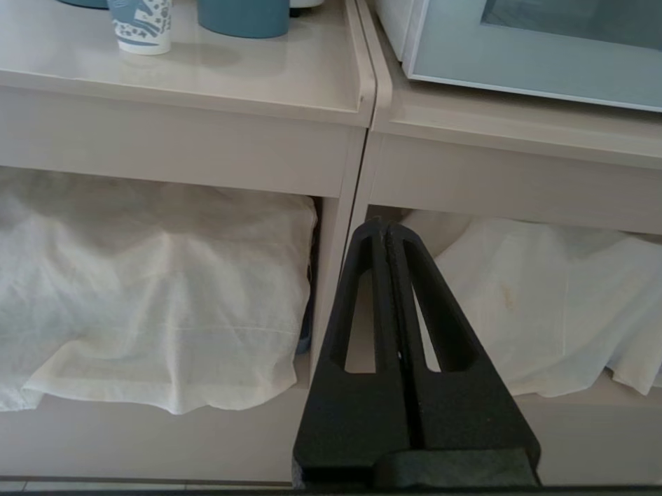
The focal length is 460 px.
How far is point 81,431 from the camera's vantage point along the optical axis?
0.830 m

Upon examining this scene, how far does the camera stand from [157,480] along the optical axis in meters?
0.949

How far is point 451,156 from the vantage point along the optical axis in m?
0.473

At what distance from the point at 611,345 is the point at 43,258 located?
0.945 meters

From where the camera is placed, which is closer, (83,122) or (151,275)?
(83,122)

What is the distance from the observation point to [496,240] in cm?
68.1

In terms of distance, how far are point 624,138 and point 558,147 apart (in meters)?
0.097

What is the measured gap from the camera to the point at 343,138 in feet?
1.522

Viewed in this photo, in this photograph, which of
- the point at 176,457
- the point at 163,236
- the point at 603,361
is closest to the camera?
the point at 163,236

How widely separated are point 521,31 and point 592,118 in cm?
13.9

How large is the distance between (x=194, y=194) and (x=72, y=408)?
1.359 feet

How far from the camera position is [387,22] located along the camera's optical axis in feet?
2.004

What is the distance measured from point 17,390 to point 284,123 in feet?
2.024

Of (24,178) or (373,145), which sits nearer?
(373,145)

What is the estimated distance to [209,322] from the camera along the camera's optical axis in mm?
730

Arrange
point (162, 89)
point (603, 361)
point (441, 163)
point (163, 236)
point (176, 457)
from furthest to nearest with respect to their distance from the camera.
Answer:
point (176, 457)
point (603, 361)
point (163, 236)
point (441, 163)
point (162, 89)

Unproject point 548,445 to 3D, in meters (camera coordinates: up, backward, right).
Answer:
(-0.399, -0.901, 0.442)

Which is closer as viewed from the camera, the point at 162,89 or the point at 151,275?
the point at 162,89

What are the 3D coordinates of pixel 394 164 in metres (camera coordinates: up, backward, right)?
(0.089, -0.483, 0.068)

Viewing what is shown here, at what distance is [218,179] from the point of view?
1.625 ft

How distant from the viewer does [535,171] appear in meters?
0.485

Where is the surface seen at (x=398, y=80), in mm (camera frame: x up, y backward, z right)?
(193, -527, 79)

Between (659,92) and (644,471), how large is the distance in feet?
2.973
